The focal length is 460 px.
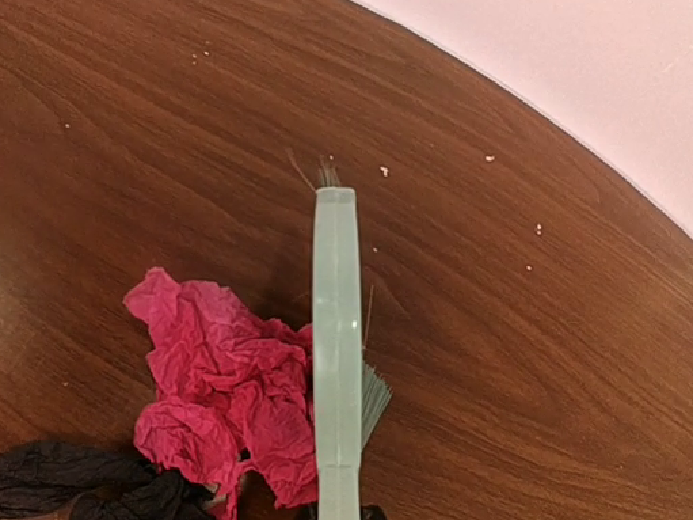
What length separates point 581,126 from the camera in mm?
373

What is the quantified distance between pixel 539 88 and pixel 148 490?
406 millimetres

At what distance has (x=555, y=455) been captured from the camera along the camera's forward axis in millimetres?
218

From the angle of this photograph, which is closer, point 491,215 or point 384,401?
point 384,401

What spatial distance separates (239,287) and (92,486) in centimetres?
10.8

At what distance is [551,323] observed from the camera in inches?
10.11

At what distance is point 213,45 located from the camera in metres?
0.27

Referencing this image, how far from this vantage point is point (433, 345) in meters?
0.22

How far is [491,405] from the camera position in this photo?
0.22 metres

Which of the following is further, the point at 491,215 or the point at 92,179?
the point at 491,215

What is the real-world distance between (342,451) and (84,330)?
0.14 m

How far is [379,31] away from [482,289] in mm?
221

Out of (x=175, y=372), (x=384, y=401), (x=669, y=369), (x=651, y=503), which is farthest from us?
(x=669, y=369)

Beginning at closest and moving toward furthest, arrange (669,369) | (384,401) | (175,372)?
1. (175,372)
2. (384,401)
3. (669,369)

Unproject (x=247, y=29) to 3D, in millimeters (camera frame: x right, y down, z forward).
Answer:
(-68, -162, 290)

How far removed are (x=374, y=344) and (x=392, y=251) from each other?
0.05 m

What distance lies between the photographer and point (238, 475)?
0.527 ft

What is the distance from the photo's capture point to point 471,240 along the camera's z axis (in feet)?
0.86

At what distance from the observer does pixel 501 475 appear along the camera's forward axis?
20.3 cm

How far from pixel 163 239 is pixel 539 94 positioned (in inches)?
13.22

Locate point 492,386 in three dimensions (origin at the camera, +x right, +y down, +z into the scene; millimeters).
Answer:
(76, 65, 225)

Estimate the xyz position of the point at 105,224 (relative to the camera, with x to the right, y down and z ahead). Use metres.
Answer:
(-0.113, -0.018, 0.196)

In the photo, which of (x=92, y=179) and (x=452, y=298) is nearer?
(x=92, y=179)
